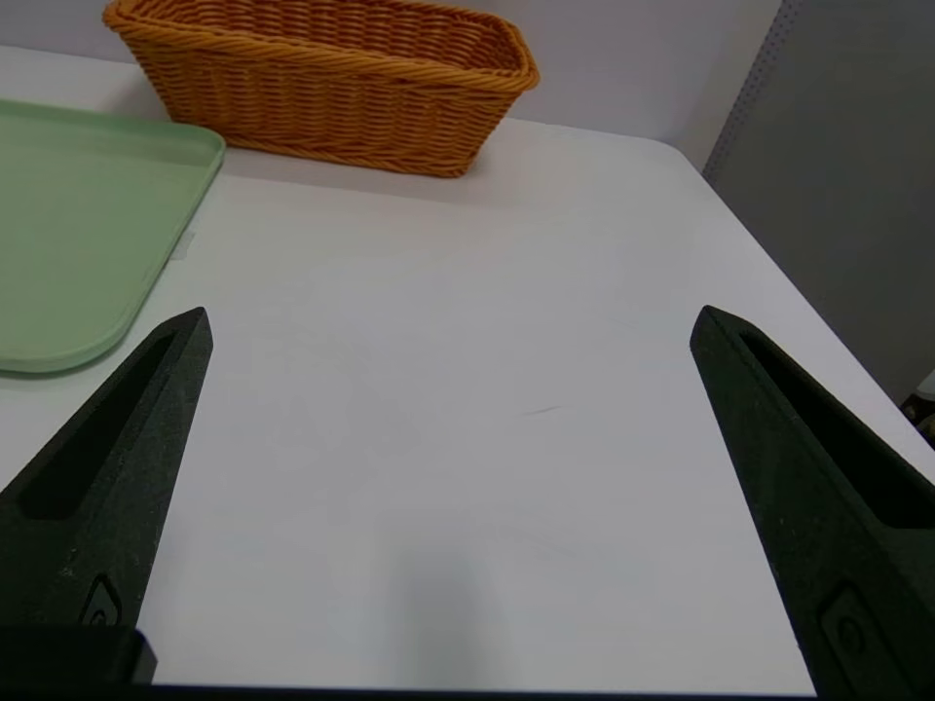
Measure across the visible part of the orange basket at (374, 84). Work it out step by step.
Real span: about 25.3 cm
Opposite edges: (126, 44), (513, 102)
Apparent span = sqrt((513 - 126)^2 + (102 - 44)^2) = 391 px
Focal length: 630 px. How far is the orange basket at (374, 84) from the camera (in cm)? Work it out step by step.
Distance = focal length * real span / apparent span = 630 * 25.3 / 391 = 40.8 cm
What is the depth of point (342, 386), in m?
0.290
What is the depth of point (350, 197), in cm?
43.3
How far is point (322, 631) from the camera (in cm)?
20.3
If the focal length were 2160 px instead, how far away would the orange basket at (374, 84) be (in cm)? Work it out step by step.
Distance = focal length * real span / apparent span = 2160 * 25.3 / 391 = 139.8 cm
